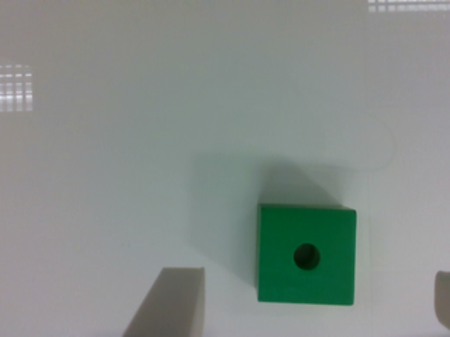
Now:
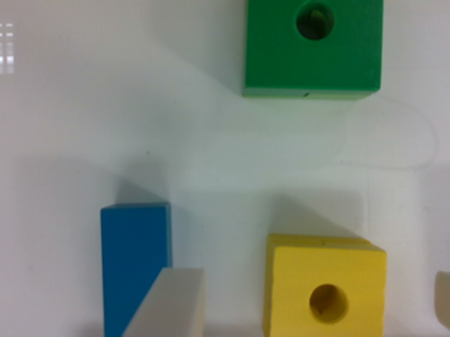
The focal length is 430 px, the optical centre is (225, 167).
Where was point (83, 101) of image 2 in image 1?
[139, 293]
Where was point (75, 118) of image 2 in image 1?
[133, 305]
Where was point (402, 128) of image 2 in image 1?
[374, 312]
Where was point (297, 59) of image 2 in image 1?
[295, 283]
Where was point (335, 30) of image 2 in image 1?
[321, 263]
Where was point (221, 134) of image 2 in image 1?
[240, 316]
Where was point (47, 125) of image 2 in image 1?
[113, 311]
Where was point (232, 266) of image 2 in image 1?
out of view
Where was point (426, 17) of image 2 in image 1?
[390, 232]
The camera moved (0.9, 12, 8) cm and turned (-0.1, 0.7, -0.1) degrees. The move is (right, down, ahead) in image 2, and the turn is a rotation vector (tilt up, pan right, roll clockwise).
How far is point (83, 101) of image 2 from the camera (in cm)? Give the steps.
Match in image 1: (139, 293)
Lens distortion: small
Without the rotation = (139, 293) rotated by (0.1, -0.7, 0.1) degrees = (133, 292)
Shift in y = 292 - 101 = 191 px
Pixels from centre = 292 - 167 = 125 px
Depth = (focal length · move down - pixels from centre · move ahead) / shift = (430 · 12 - 125 · 8) / 191 = (5160 - 1000) / 191 = 4160 / 191 = 21.8 cm
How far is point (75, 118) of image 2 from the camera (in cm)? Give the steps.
Match in image 1: (133, 305)
Lens distortion: small
Without the rotation = (133, 305) rotated by (0.1, -0.7, 0.1) degrees = (127, 304)
Shift in y = 304 - 118 = 186 px
Pixels from centre = 304 - 167 = 137 px
Depth = (focal length · move down - pixels from centre · move ahead) / shift = (430 · 12 - 137 · 8) / 186 = (5160 - 1096) / 186 = 4064 / 186 = 21.8 cm
